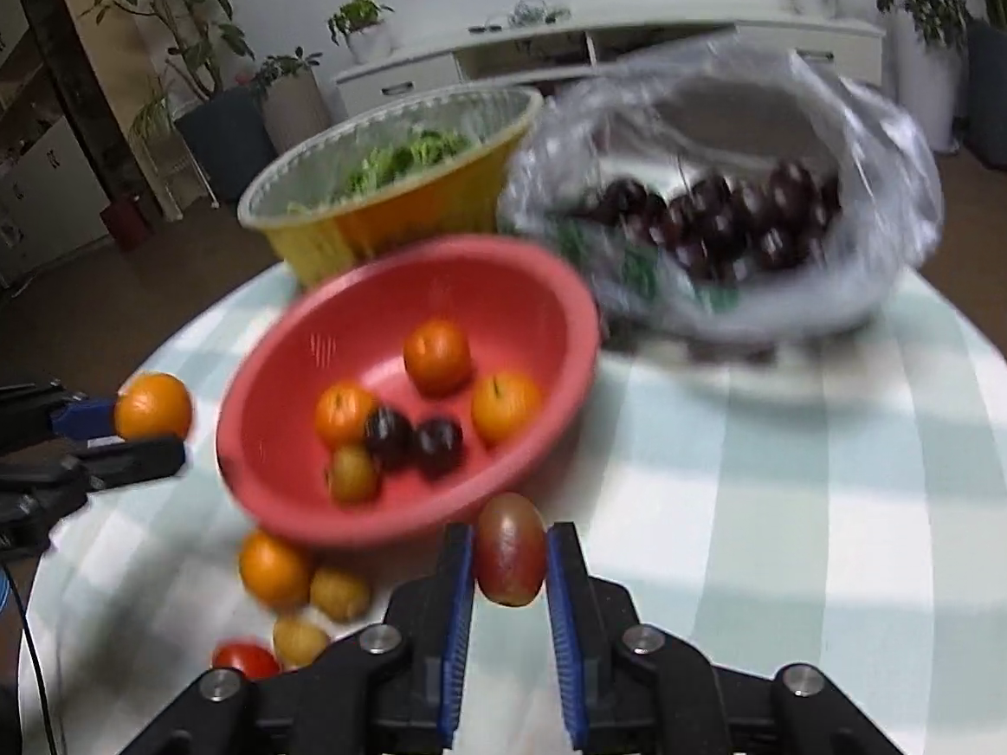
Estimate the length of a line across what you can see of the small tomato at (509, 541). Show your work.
Real size ≈ 2.8 cm
Opposite edges: (509, 492), (509, 607)
Apparent size = 607 − 492 = 115 px
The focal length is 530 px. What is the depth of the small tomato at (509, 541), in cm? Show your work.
Distance from the camera = focal length × real size ÷ apparent size = 530 × 2.8 ÷ 115 = 12.9 cm
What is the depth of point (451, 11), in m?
1.719
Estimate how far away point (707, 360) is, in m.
0.276
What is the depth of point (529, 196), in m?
0.300
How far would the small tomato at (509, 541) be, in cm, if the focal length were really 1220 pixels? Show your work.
Distance from the camera = focal length × real size ÷ apparent size = 1220 × 2.8 ÷ 115 = 29.7 cm
